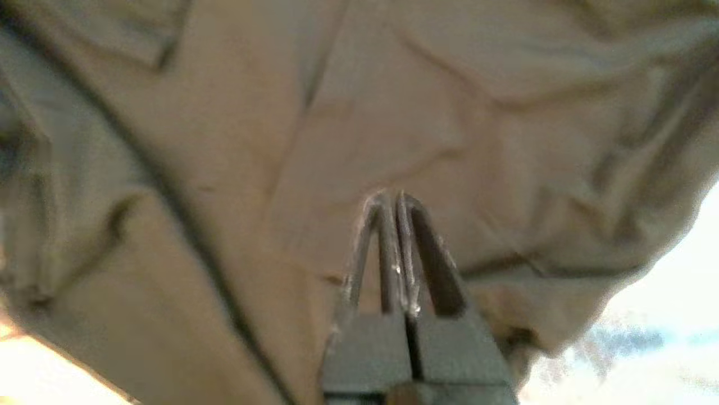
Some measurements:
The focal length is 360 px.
The garment at (281, 112) lies at roughly 19.5 centimeters from the camera.
The camera's distance to the point at (600, 242) comes out to 17.6 centimeters.
The distance from the camera to the point at (372, 109) is 18.4 centimeters.
In the real scene, the point at (23, 68) and the garment at (281, 112) are separated by 16.0 centimeters, point to point.
Looking at the point at (23, 68) and the point at (485, 163), the one further back is the point at (23, 68).
The estimated depth of the point at (469, 100) from the camera is 17.6 centimeters.
